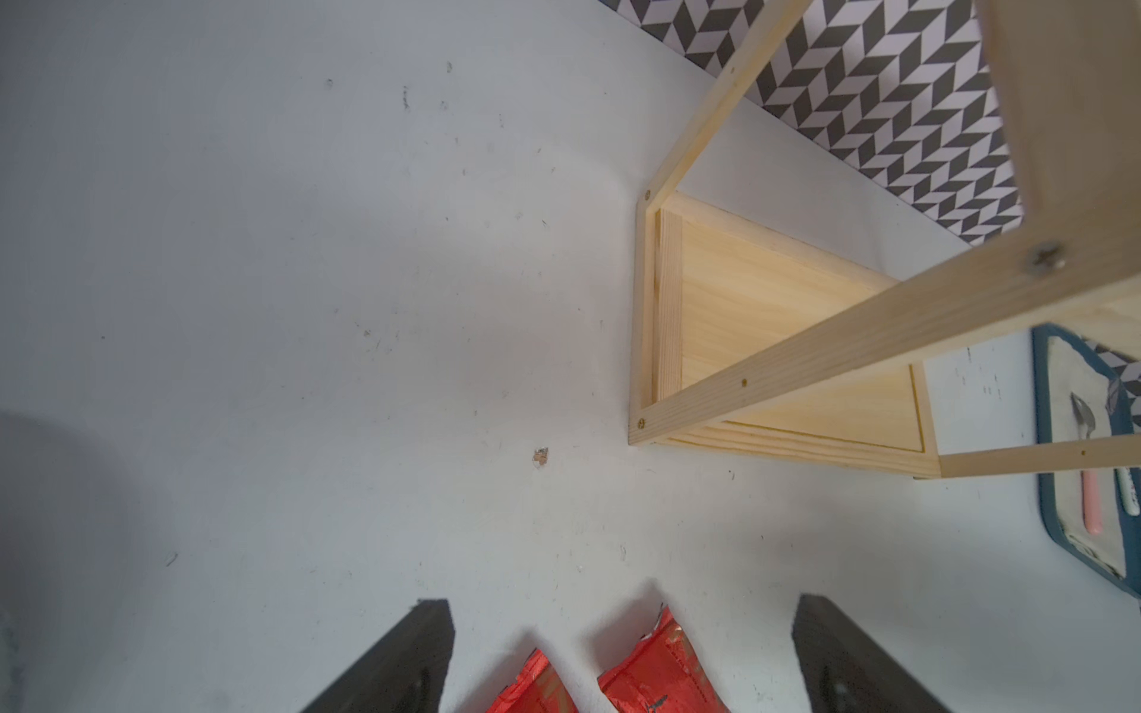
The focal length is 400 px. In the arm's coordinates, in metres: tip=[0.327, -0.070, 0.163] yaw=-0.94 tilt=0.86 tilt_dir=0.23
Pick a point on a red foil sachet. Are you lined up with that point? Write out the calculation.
Red foil sachet: at (659, 681)
Going straight down, the gripper lands at: (497, 556)
Offset right in the image: about 0.088 m
Offset up in the image: about -0.061 m
Image right, in the arm's axes = (cos(yaw), sin(yaw)) = (cos(-0.94), sin(-0.94)) = (0.590, -0.808)
Image up, in the arm's axes = (-sin(yaw), cos(yaw)) = (0.808, 0.590)
Move = offset right * image right + offset up * image up = 0.088 * (0.590, -0.808) + (-0.061) * (0.808, 0.590) = (0.003, -0.107) m
Goal = tip + move = (0.327, -0.070) + (0.003, -0.107) = (0.330, -0.177) m
Distance to move = sqrt(0.003^2 + (-0.107)^2) = 0.107 m
Lined up (within 0.02 m)? 0.107 >= 0.02, so no
